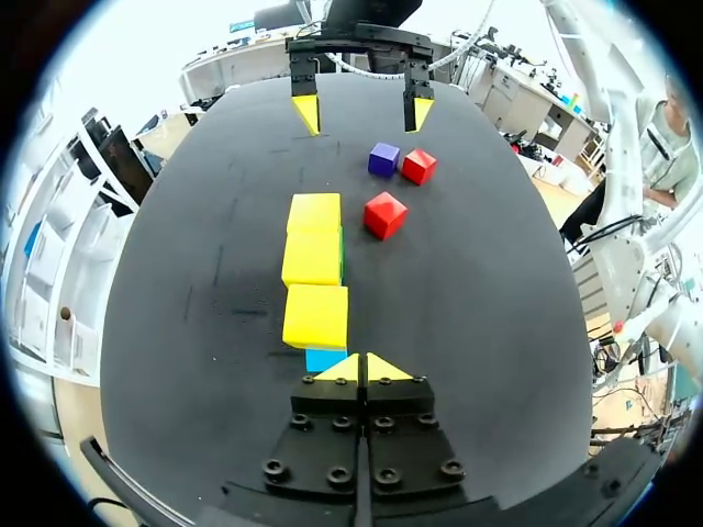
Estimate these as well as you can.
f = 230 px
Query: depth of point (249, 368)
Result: 17.4 centimeters
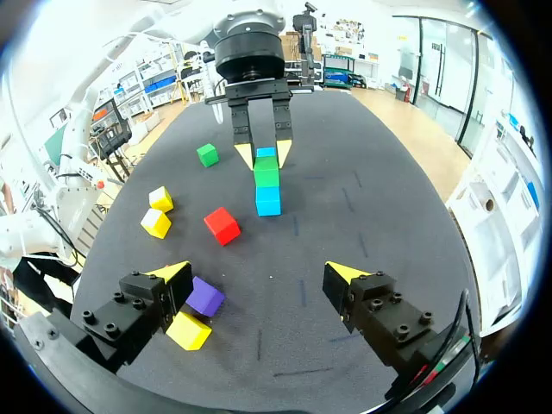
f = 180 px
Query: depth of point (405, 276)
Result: 15.8 centimeters
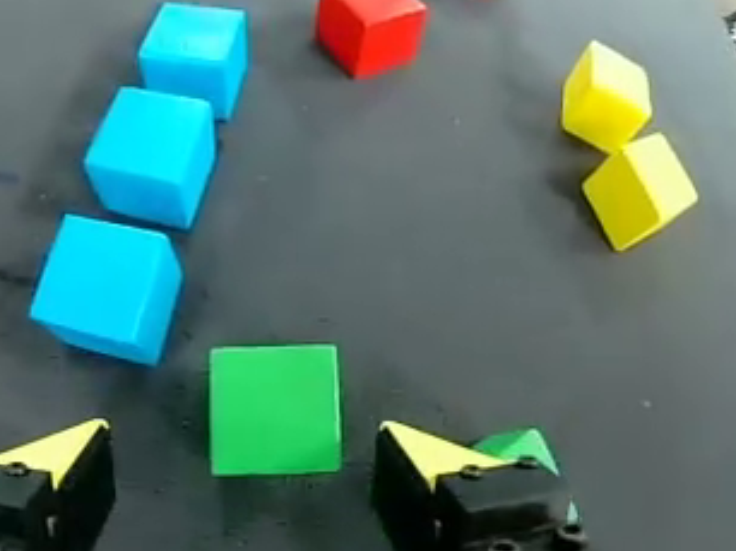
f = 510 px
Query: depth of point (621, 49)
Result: 24.2 centimeters
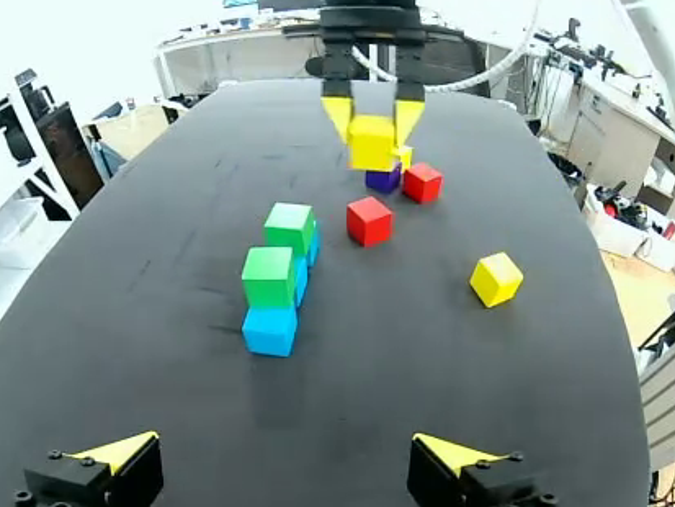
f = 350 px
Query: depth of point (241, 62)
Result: 276.5 centimeters
